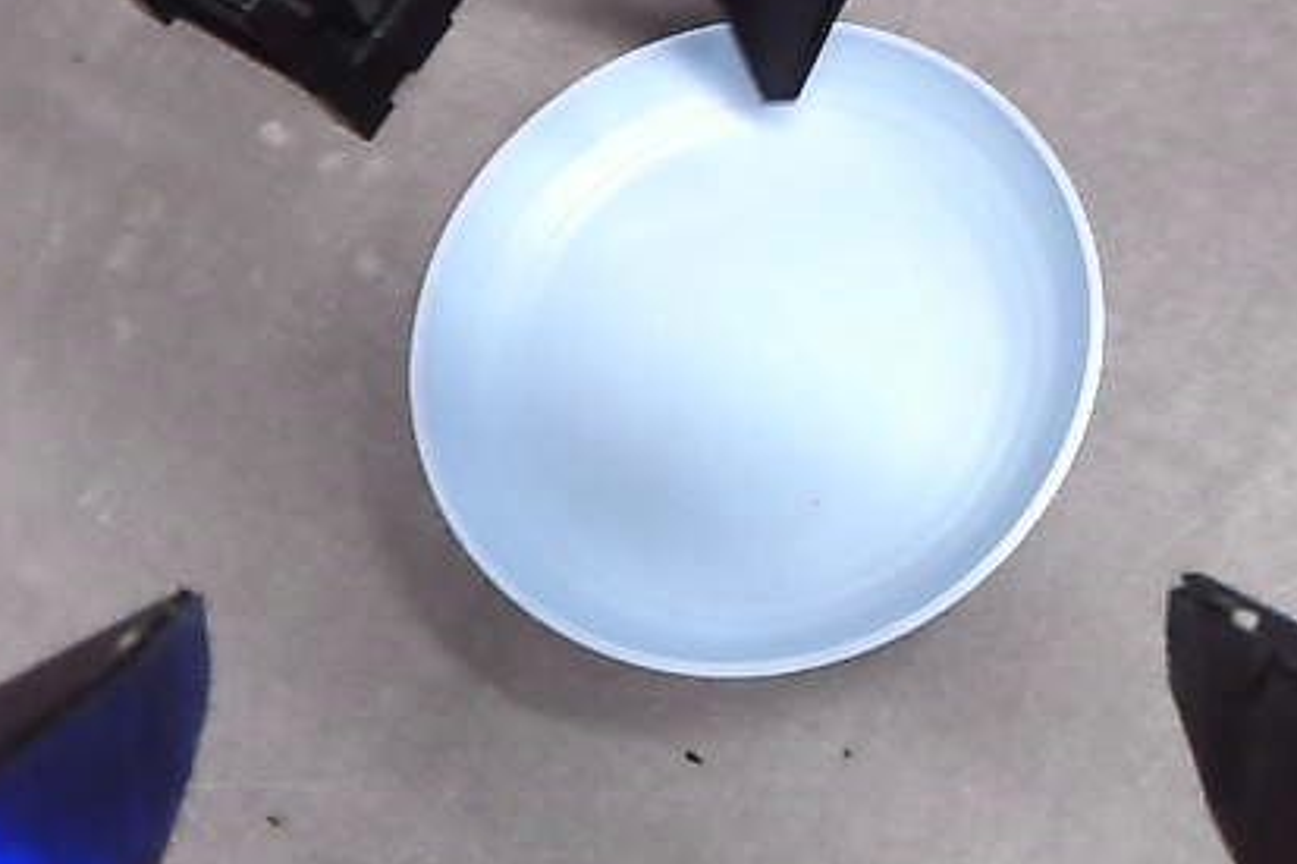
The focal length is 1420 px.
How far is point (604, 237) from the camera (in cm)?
44.8
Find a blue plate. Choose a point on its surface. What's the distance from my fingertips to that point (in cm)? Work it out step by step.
Where the fingertips would meet: pixel (692, 629), depth ~ 13.3 cm
Blue plate: pixel (755, 362), depth ~ 42.0 cm
Forward = object depth - fingertip depth = 42.0 - 13.3 = 28.7 cm
Right of the fingertips ~ 1.8 cm
Down from the fingertips ~ -2.0 cm
Total distance = sqrt(forward**2 + right**2 + down**2) = sqrt(28.7**2 + 1.8**2 + (-2.0)**2) = 28.8 cm
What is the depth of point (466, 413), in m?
0.428
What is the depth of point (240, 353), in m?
0.474
